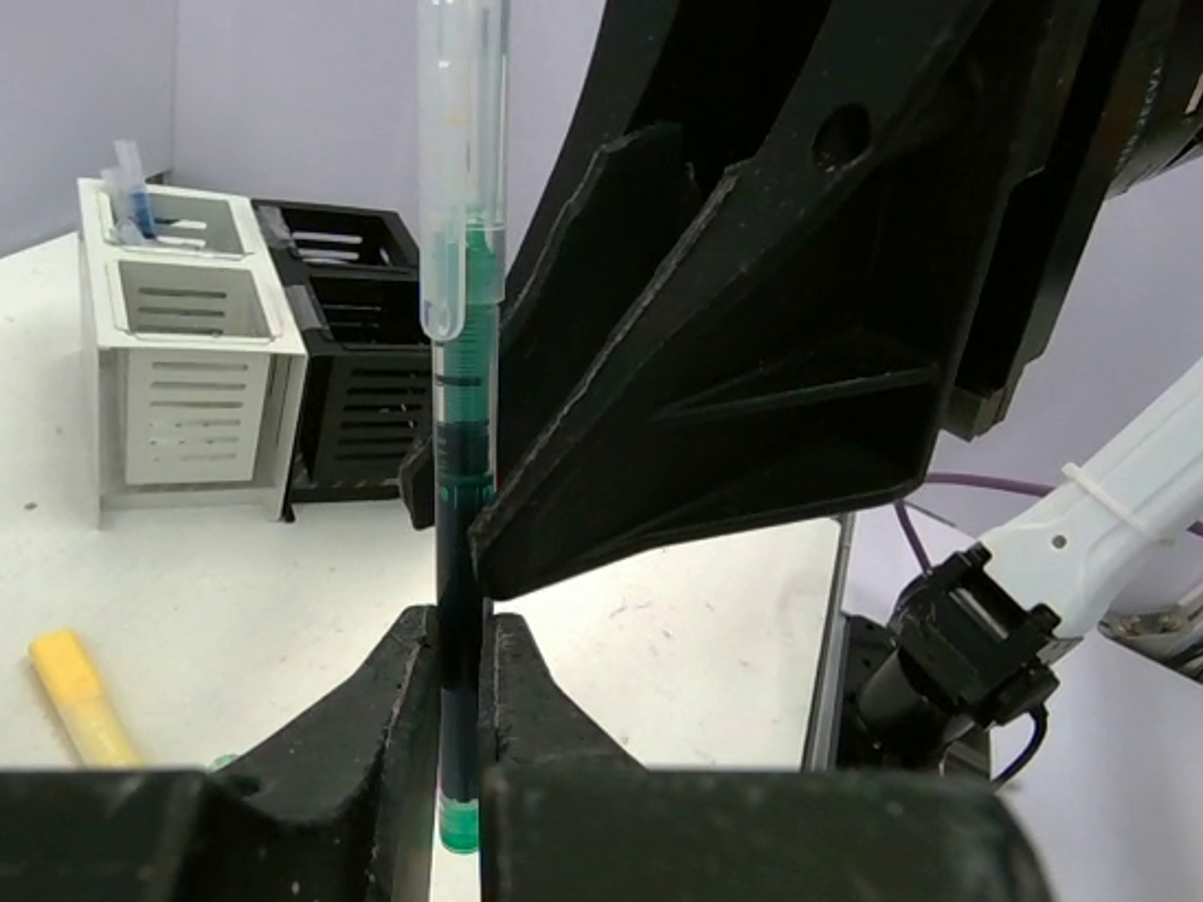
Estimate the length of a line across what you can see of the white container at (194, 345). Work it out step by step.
Actual span: about 20.9 cm
Edge pixels: (191, 192), (197, 503)
Apparent span = sqrt((197 - 191)^2 + (503 - 192)^2) = 311 px
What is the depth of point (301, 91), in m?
0.781
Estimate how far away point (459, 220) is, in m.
0.118
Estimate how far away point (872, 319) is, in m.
0.137
